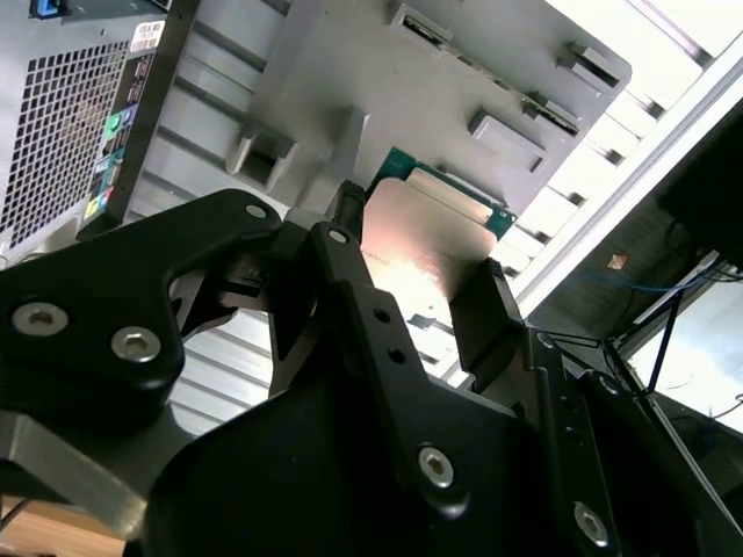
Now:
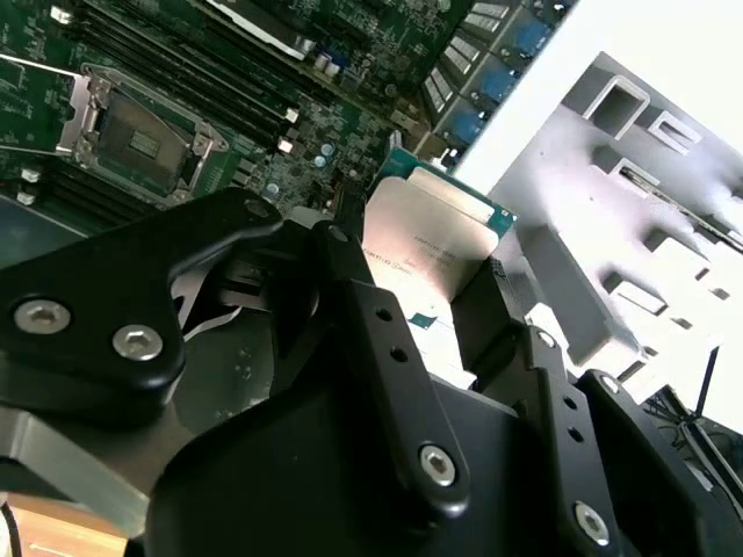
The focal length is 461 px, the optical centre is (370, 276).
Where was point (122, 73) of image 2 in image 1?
out of view
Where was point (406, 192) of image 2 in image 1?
moved
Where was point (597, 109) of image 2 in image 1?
out of view
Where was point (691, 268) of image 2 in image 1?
[523, 158]
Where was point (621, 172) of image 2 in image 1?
[408, 25]
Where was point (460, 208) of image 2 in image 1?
moved
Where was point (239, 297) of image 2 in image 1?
on the gripper
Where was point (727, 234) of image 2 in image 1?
[545, 106]
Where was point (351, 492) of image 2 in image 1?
on the gripper
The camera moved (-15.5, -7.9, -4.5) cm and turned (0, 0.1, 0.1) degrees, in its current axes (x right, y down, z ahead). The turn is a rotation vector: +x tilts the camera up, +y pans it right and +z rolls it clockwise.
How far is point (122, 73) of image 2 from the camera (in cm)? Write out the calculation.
Match in image 1: out of view, so can't triangulate
Depth by eye ≈ 29.7 cm
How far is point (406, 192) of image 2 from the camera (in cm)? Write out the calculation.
Match in image 1: it moved, so can't triangulate
Depth by eye ≈ 13.6 cm
